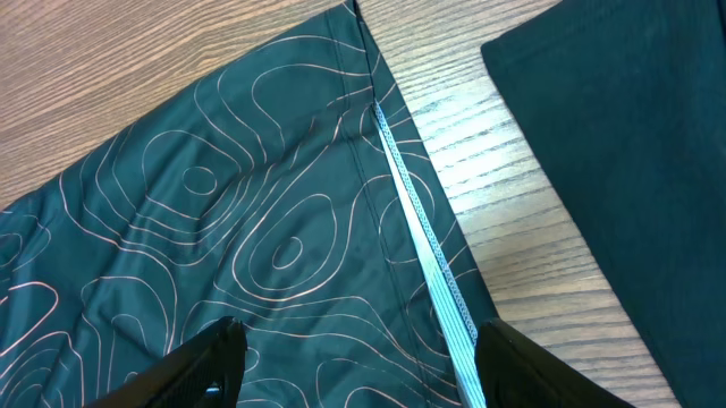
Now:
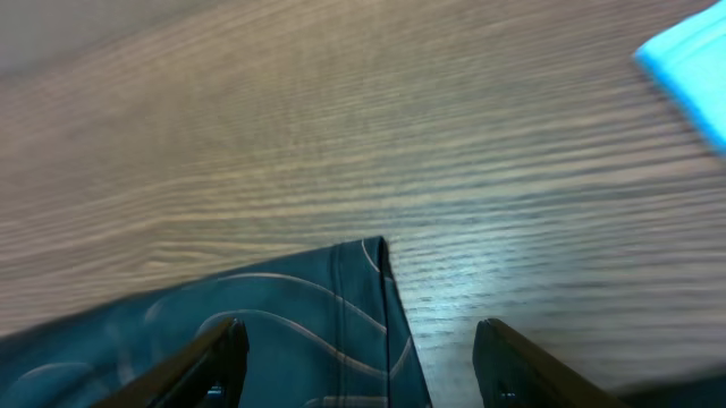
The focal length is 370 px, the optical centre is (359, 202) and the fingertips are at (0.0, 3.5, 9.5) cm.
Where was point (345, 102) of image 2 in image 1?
out of view
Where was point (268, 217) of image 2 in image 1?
[277, 9]
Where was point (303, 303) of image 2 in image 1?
[314, 50]
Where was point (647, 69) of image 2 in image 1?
out of view
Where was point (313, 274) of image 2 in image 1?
[317, 30]
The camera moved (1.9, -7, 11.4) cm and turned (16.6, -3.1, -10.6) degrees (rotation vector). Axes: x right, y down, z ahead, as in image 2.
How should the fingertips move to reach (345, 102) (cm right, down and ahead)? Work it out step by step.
In image 1: out of view, so can't triangulate
Estimated depth ≈ 18.0 cm
Right of the camera = (x - centre x) * depth / focal length = (345 - 359) * 18.0 / 370 = -0.7 cm
Down from the camera = (y - centre y) * depth / focal length = (102 - 202) * 18.0 / 370 = -4.9 cm
Offset = (right, down, depth) - fingertips = (-0.7, -4.9, 18.0) - (0.0, 3.5, 9.5) = (-0.7, -8.4, 8.5) cm
Between the fingers? no
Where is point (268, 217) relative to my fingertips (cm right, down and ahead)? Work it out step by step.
In image 1: (277, 9)
Lens distortion: small
Corrected for the turn = (277, 9) rotated by (-16.6, 3.1, 10.6) degrees = (328, 122)
Disparity in y = 122 - 217 = -95 px
Pixels from centre = 122 - 202 = -80 px
Depth = (focal length * move down - pixels from centre * move ahead) / disparity = (370 * (-7) - (-80) * 11.4) / (-95) = (-2590 - (-912)) / (-95) = -1678 / (-95) = 17.7 cm
Right of the camera = (x - centre x) * depth / focal length = (268 - 359) * 17.7 / 370 = -4.4 cm
Down from the camera = (y - centre y) * depth / focal length = (217 - 202) * 17.7 / 370 = 0.7 cm
Offset = (right, down, depth) - fingertips = (-4.4, 0.7, 17.7) - (0.0, 3.5, 9.5) = (-4.4, -2.8, 8.2) cm
Between the fingers? no
